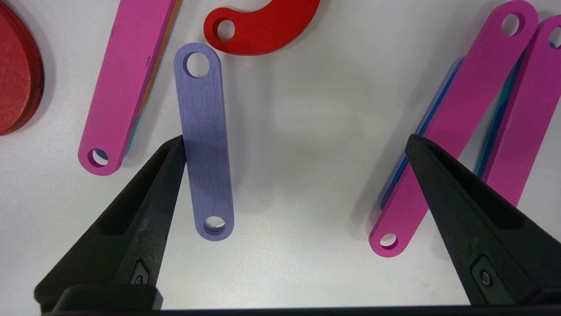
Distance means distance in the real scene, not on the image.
**Question:** Between the point at (396, 157) and the point at (495, 240), how far is it? A rough figure will do.
**Answer:** 8 centimeters.

**Question:** Between the point at (442, 177) and the point at (354, 297), how far is it? A rough figure will do.
**Answer:** 11 centimeters.

**Question:** Between the point at (150, 229) and the point at (255, 232), how far is it? A rough figure will do.
**Answer:** 8 centimeters.

